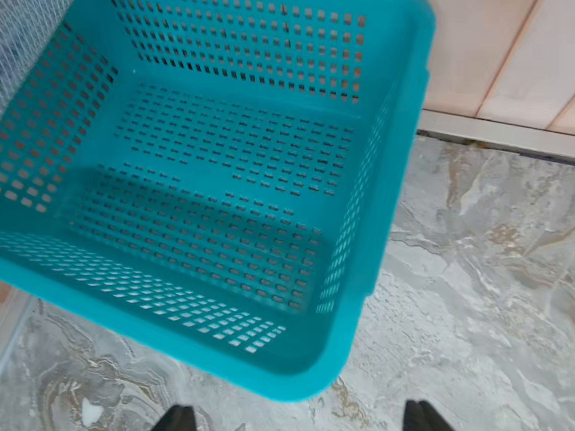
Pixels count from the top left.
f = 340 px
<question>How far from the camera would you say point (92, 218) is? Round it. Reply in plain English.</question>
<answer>The range from the camera to point (92, 218) is 35 cm.</answer>
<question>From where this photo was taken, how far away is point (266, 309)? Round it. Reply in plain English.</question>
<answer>From where the picture was taken, point (266, 309) is about 28 cm away.</answer>
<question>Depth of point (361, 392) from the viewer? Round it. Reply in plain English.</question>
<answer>Judging by eye, point (361, 392) is 25 cm from the camera.</answer>
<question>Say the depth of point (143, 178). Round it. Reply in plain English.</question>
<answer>Point (143, 178) is at a depth of 35 cm.</answer>
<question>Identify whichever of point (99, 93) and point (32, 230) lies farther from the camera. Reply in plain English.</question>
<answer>Of the two, point (99, 93) and point (32, 230), the farther is point (99, 93).</answer>
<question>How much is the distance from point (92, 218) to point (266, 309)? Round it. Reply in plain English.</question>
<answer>Point (92, 218) and point (266, 309) sit about 20 cm from each other.</answer>
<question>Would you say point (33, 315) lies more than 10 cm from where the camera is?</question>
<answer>Yep.</answer>
